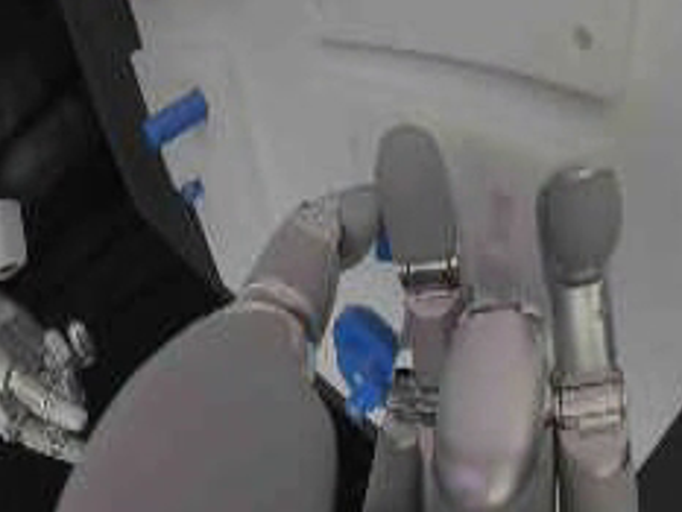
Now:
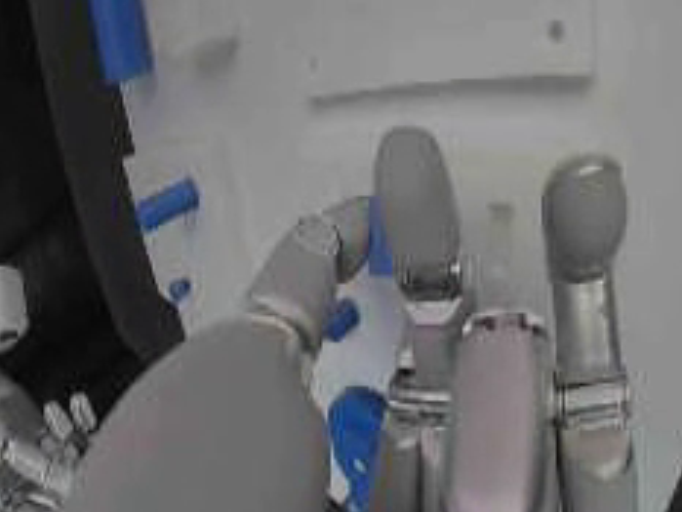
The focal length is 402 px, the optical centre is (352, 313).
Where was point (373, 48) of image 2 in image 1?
[385, 0]
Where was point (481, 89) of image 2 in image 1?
[498, 70]
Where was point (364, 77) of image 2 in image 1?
[374, 29]
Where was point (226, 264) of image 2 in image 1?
[236, 175]
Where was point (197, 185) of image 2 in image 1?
[206, 97]
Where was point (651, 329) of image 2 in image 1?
[638, 344]
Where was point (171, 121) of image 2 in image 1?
[178, 24]
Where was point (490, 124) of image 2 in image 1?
[503, 109]
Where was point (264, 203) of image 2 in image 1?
[273, 124]
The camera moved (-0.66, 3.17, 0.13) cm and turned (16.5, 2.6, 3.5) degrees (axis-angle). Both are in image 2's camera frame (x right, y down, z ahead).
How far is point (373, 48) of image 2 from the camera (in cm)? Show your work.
In image 1: (385, 0)
Lens distortion: too large to triangulate
Depth ≈ 13.6 cm
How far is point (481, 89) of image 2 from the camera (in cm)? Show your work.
In image 1: (498, 70)
Lens distortion: too large to triangulate
Depth ≈ 12.1 cm
